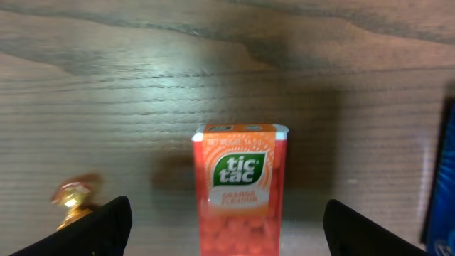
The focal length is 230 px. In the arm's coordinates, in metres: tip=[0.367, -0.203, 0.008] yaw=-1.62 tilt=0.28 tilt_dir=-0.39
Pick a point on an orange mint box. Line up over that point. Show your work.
Orange mint box: pixel (239, 149)
Where the gripper would land: (222, 212)
Error right in the picture ≈ 0.007 m
Error up in the picture ≈ 0.027 m
Picture right, in the arm's axes = (cos(yaw), sin(yaw)) = (cos(-1.62), sin(-1.62)) = (-0.049, -0.999)
Picture up, in the arm's axes = (-sin(yaw), cos(yaw)) = (0.999, -0.049)
Move = error right · picture right + error up · picture up = 0.007 · (-0.049, -0.999) + 0.027 · (0.999, -0.049) = (0.027, -0.008) m
Target = tip + move = (0.367, -0.203) + (0.027, -0.008) = (0.394, -0.211) m
Length of the move = √(0.027² + (-0.008)²) = 0.028 m
Lined up before the move (within 0.02 m)? 0.028 ≥ 0.02, so no
